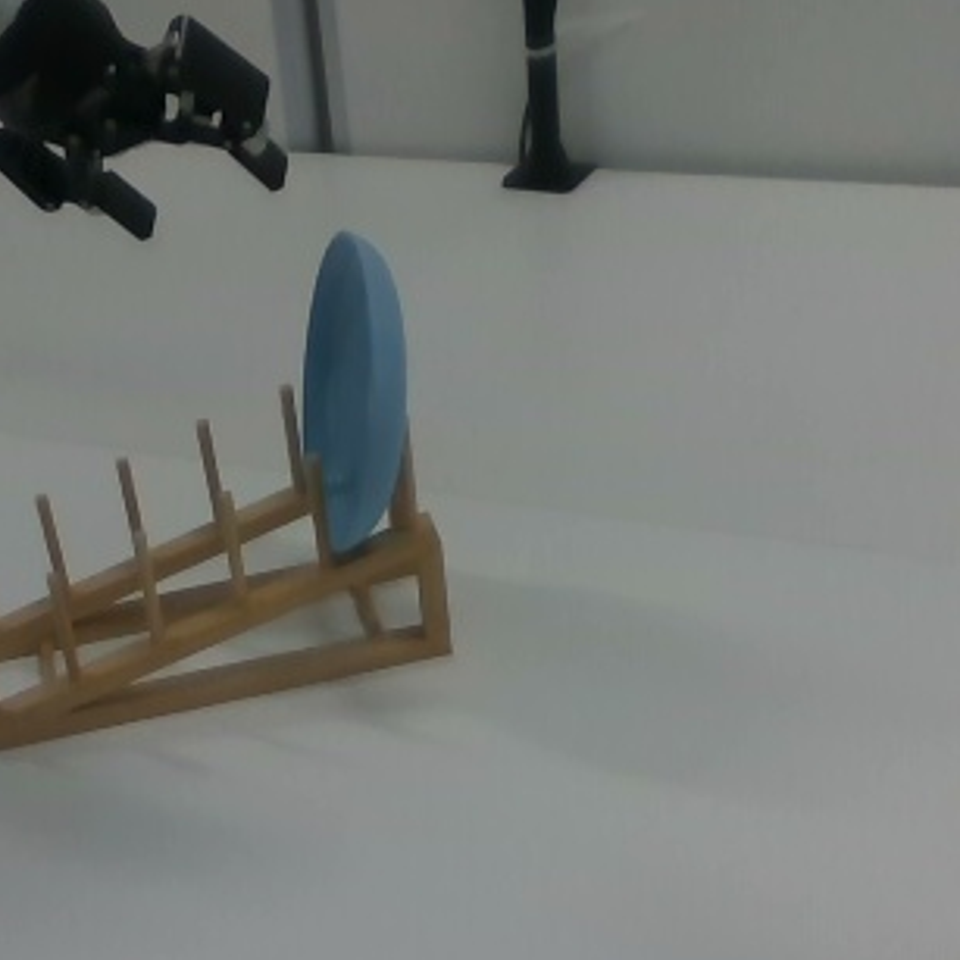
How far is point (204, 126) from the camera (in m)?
0.92
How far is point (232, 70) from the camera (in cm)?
90.8
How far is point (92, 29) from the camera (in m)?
0.88
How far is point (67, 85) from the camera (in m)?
0.88
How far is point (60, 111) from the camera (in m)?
0.89
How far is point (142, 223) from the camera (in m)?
1.01
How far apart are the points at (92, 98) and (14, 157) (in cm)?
6.9
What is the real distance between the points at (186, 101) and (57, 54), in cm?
7.8
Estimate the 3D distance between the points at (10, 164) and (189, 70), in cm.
12.9
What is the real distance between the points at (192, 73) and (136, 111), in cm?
4.3
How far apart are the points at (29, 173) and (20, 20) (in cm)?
11.7
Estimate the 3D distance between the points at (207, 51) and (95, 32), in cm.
5.4
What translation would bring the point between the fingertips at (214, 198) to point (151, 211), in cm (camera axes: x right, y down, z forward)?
-3.4, 0.1, 2.7
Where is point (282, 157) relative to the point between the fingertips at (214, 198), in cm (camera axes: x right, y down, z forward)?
3.6, -1.2, -4.2
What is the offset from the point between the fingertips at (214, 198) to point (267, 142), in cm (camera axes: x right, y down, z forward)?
2.8, -1.8, -5.0
